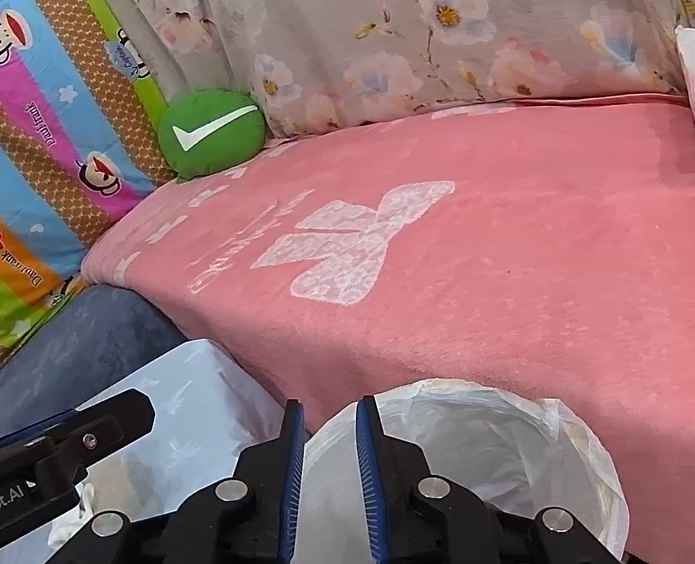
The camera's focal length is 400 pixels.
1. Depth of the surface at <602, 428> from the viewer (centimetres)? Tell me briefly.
Somewhere near 23.6cm.
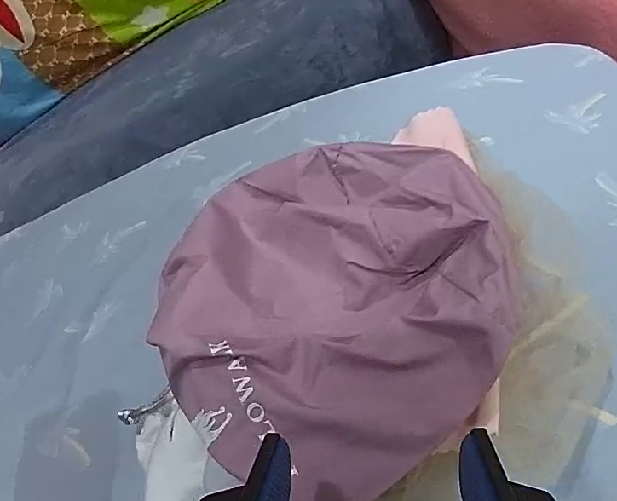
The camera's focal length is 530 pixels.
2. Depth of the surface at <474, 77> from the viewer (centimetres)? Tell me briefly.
Somewhere near 37.5cm.
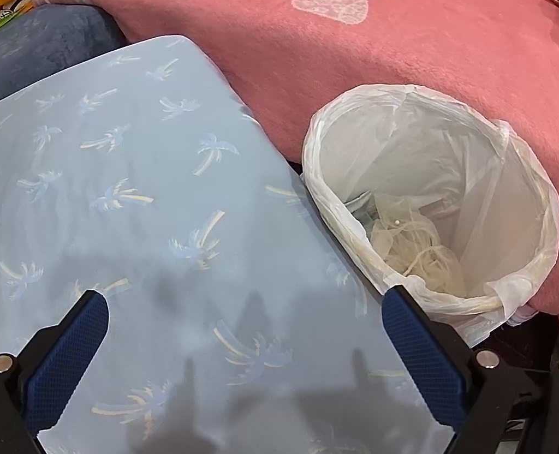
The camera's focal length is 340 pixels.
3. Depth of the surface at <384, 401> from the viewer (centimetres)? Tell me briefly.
Somewhere near 18.8cm.
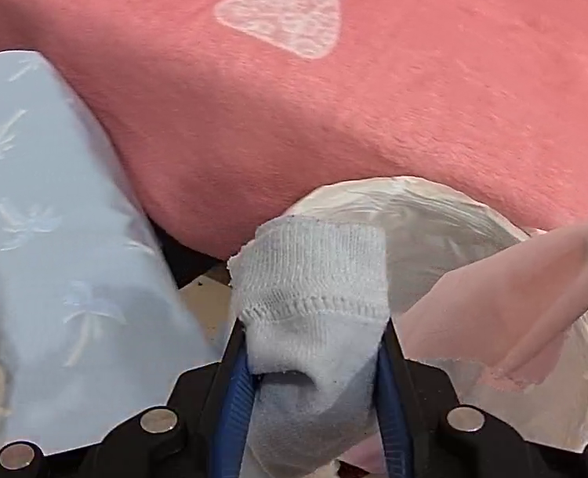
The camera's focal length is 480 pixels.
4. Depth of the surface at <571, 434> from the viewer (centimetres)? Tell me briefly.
Somewhere near 26.8cm.
